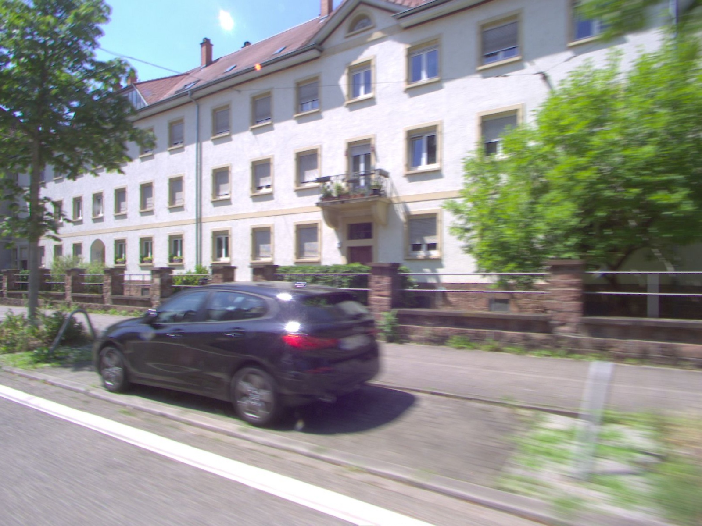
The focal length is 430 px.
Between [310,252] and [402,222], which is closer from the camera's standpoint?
[402,222]

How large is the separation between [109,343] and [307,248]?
12.5 metres

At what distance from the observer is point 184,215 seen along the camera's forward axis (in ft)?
75.4

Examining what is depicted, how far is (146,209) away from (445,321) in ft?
71.3

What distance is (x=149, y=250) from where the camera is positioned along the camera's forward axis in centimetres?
2495

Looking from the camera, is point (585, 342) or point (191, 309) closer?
point (191, 309)

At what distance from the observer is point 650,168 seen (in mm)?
8785

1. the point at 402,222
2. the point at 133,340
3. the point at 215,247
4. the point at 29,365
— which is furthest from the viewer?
the point at 215,247

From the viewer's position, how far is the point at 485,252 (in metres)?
11.1

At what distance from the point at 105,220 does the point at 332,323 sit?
27.8 meters

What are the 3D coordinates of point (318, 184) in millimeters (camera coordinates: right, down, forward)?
(-1360, -3140, 18071)

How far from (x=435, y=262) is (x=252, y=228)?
9221mm

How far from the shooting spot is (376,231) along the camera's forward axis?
53.5ft

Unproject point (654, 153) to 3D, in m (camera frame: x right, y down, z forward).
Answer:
(5.45, -1.90, 7.62)

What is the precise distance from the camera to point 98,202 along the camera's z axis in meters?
28.4

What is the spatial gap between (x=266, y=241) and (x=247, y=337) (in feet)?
51.1

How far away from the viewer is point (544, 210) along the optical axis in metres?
9.74

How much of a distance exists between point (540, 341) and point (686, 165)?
471cm

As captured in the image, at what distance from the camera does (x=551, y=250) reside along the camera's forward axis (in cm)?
1066

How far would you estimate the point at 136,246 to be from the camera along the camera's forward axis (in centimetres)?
2550

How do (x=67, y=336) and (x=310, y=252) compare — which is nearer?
(x=67, y=336)

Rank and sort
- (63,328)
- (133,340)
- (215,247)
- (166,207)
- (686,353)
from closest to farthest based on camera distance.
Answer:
1. (133,340)
2. (686,353)
3. (63,328)
4. (215,247)
5. (166,207)

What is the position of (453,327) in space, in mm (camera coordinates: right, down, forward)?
(1992, 1205, 8253)
